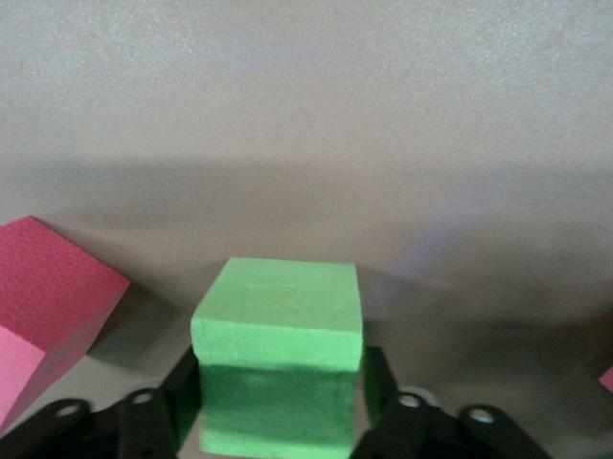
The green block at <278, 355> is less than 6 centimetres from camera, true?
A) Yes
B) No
B) No
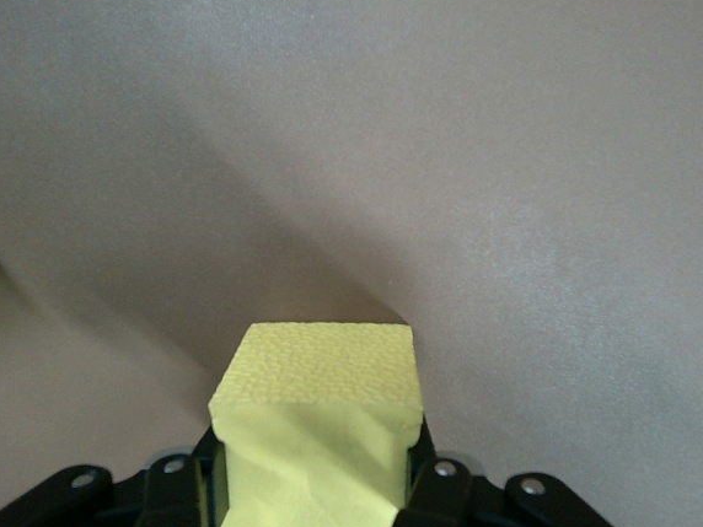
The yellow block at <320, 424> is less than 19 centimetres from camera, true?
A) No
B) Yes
B) Yes
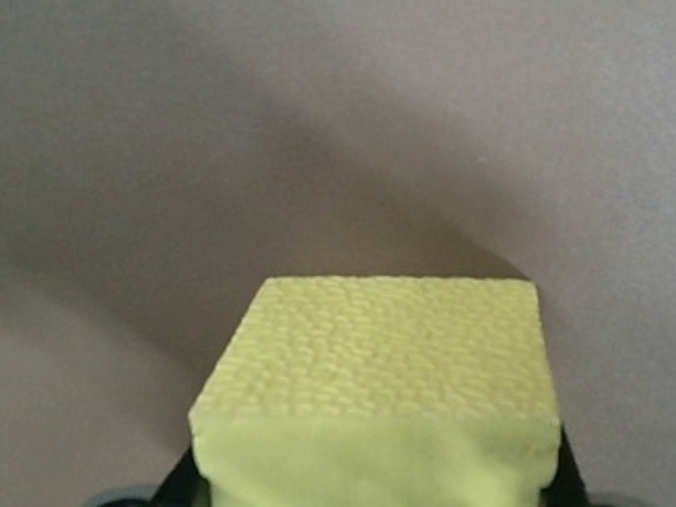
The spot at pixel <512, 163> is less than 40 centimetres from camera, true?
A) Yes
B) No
A) Yes
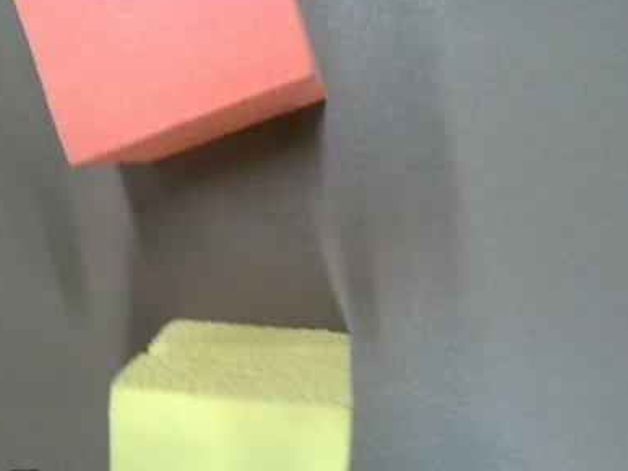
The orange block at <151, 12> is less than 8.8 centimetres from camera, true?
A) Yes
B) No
B) No
